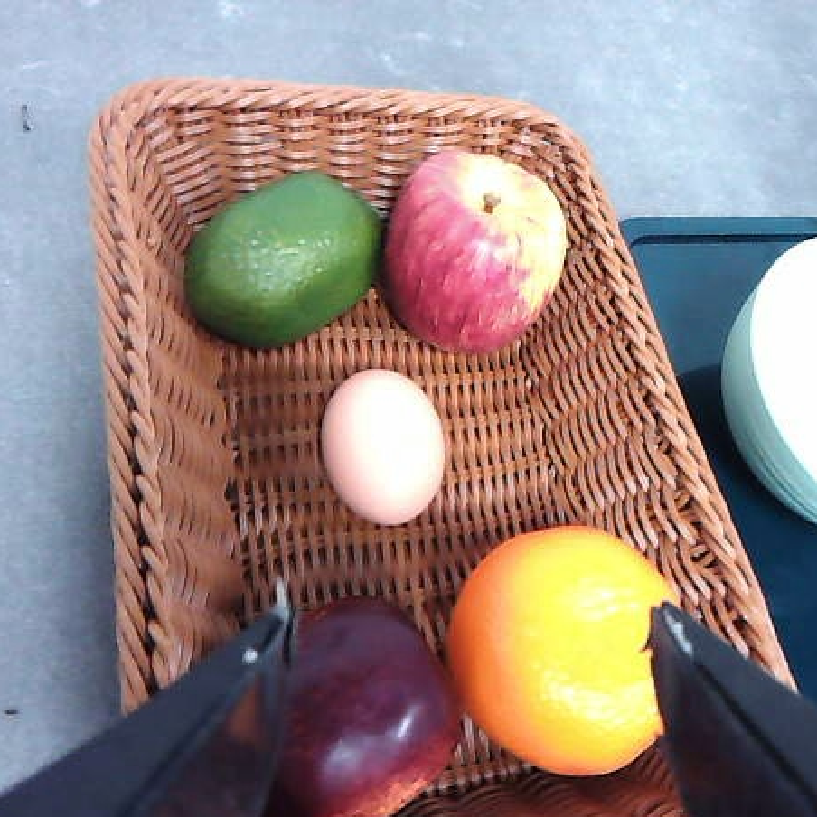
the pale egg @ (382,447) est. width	43 mm
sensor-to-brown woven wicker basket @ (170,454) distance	256 mm
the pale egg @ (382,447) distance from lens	282 mm
